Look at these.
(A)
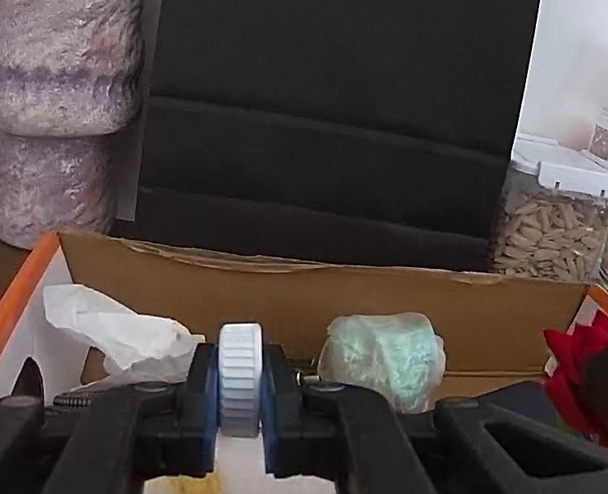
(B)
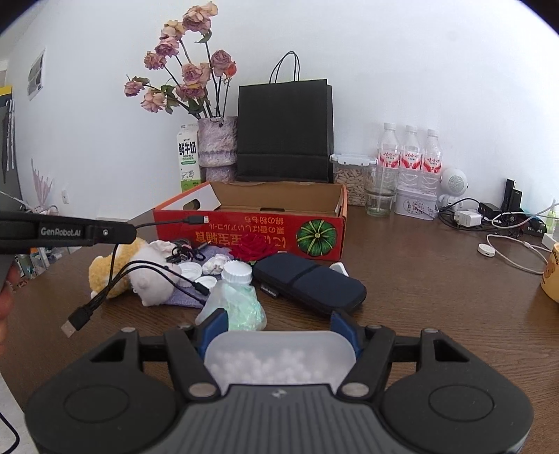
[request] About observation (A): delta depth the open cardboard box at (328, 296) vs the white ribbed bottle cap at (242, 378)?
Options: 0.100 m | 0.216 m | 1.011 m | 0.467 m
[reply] 0.216 m
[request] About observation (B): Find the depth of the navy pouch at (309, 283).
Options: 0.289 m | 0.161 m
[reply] 0.289 m
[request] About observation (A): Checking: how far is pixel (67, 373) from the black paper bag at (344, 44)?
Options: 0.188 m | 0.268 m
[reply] 0.268 m
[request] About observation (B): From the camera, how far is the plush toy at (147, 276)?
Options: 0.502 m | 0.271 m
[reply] 0.271 m
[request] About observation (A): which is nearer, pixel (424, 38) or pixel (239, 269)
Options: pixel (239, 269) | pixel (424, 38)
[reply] pixel (239, 269)
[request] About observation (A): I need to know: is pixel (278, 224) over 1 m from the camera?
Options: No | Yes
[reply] No
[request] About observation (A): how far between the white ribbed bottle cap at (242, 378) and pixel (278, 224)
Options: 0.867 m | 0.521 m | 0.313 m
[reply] 0.313 m
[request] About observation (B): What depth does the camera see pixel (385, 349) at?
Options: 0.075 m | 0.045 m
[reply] 0.075 m
